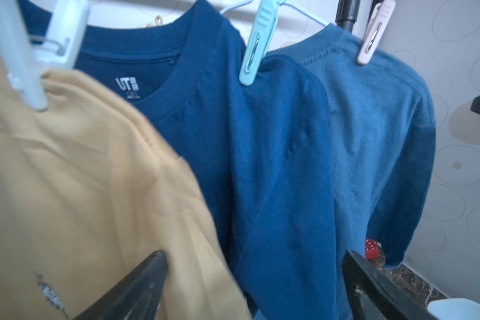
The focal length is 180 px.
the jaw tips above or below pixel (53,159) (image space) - Below
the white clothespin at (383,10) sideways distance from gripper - Right 130 mm
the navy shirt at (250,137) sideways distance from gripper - Left 4 mm
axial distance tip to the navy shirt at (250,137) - 86 mm
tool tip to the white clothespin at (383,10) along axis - 162 mm
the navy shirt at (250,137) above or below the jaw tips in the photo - Above
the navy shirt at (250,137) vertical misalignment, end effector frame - Up 33 mm
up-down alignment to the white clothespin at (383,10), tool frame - Up 132 mm
